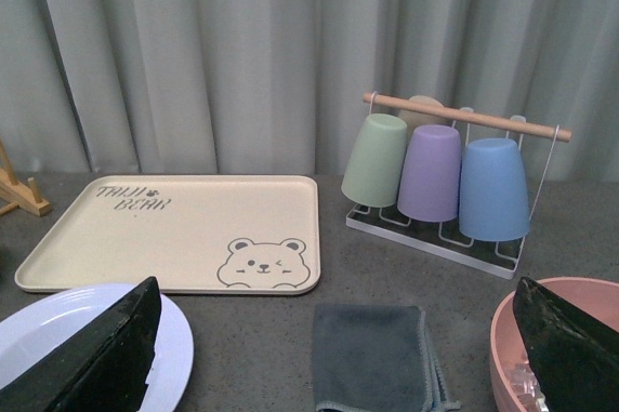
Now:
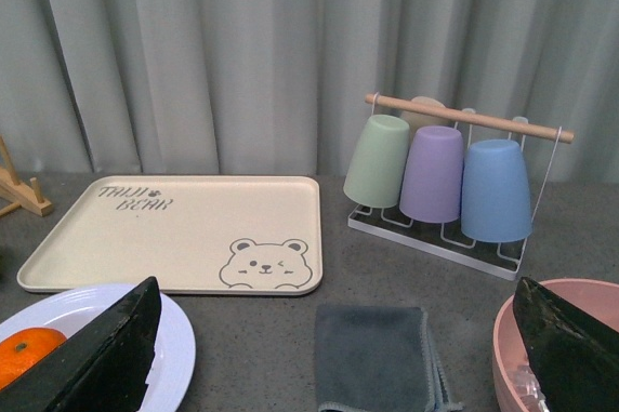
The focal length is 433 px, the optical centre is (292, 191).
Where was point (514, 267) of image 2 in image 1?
[512, 266]
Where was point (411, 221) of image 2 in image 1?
[409, 220]
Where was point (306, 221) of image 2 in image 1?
[305, 220]
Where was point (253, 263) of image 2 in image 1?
[251, 262]
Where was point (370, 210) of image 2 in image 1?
[368, 209]
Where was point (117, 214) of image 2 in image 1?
[115, 214]
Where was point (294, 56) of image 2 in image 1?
[292, 56]
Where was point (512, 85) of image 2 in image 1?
[510, 84]
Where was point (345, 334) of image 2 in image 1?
[343, 333]
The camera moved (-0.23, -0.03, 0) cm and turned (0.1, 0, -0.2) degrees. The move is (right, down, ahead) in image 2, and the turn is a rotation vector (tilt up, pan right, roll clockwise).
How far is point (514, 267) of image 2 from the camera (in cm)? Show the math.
Match in image 1: (512, 266)
Lens distortion: small
Without the rotation = (512, 266) rotated by (-0.1, 0, 0.2) degrees = (512, 268)
Disparity in x = 512 - 514 = -2 px, too small to triangulate
Estimated depth ≈ 54.6 cm
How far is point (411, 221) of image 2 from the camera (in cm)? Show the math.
Match in image 1: (409, 220)
Lens distortion: small
Without the rotation = (409, 220) rotated by (-0.1, 0, 0.2) degrees = (409, 221)
Disparity in x = 409 - 411 = -2 px, too small to triangulate
Estimated depth ≈ 61.9 cm
